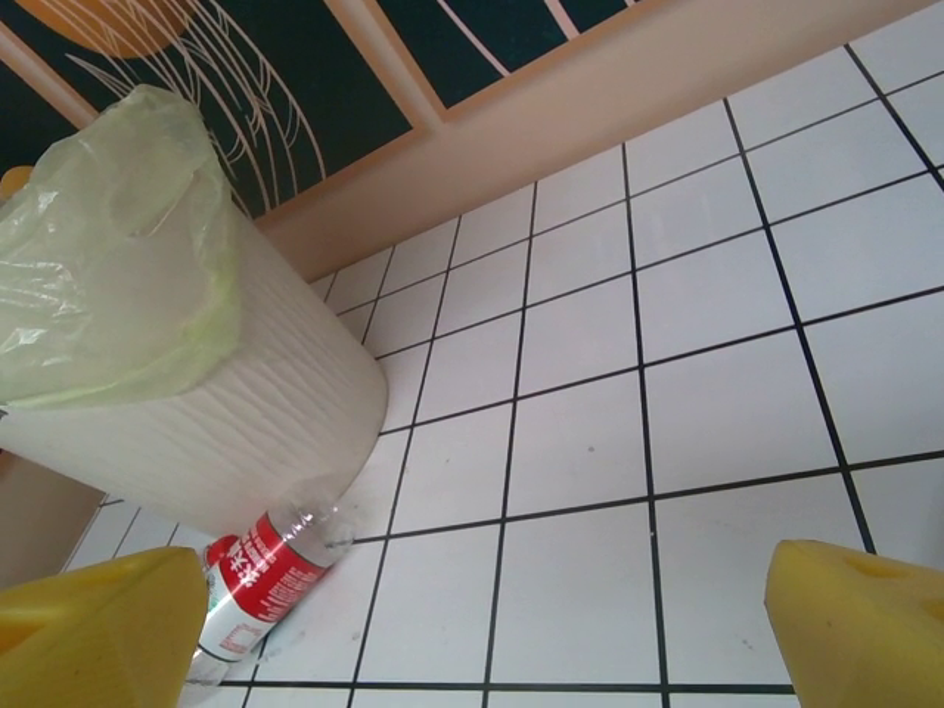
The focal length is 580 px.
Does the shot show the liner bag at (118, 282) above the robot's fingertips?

Yes

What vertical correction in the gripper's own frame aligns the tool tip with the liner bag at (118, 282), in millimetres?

31 millimeters down

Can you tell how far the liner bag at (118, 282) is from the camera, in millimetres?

~318 millimeters

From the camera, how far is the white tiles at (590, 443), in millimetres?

~387 millimeters

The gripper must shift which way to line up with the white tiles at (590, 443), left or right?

Right

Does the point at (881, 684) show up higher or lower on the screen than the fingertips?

Lower

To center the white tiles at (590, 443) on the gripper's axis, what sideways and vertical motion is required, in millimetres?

76 millimeters to the right; 150 millimeters down

